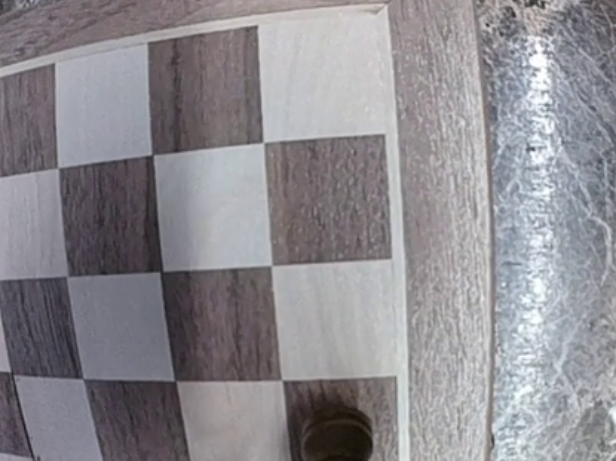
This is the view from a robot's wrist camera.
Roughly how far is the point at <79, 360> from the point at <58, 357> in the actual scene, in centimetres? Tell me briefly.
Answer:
0.7 cm
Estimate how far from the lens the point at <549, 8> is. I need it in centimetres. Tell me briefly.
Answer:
It's roughly 13.5 cm from the lens.
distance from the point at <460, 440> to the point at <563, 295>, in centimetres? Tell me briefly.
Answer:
Roughly 5.5 cm in a straight line.
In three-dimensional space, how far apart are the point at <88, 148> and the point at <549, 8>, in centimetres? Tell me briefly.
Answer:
I get 14.2 cm.
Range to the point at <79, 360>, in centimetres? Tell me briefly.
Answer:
Around 13.5 cm.
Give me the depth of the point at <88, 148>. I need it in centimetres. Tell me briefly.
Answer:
I'd estimate 13.0 cm.
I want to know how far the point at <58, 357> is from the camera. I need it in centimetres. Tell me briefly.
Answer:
Looks like 13.6 cm.
